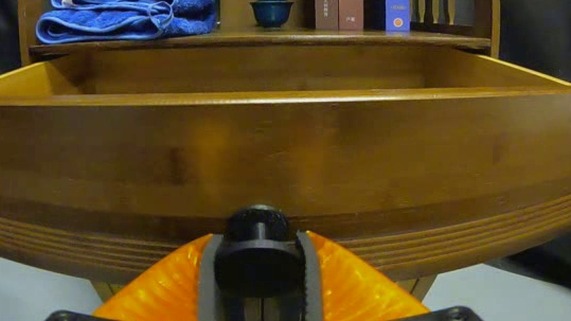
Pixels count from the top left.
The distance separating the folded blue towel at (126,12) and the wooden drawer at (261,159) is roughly 27 centimetres.
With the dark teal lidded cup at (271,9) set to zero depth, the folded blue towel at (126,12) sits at -21 centimetres.
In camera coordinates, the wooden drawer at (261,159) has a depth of 16 centimetres.
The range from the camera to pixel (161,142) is 15 centimetres.
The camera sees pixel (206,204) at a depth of 16 centimetres.
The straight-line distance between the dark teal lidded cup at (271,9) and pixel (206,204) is 46 centimetres.
